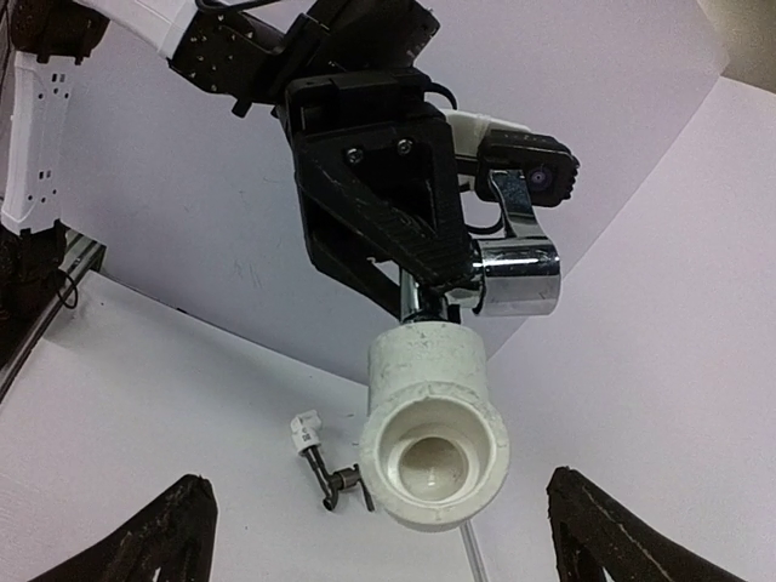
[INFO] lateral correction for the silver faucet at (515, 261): right 4.5 cm
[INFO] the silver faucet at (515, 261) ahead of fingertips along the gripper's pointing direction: 6.7 cm
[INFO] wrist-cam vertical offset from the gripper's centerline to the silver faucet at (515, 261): up 3.6 cm
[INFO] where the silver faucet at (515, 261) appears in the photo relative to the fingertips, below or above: above
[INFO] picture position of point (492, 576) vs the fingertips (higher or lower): lower
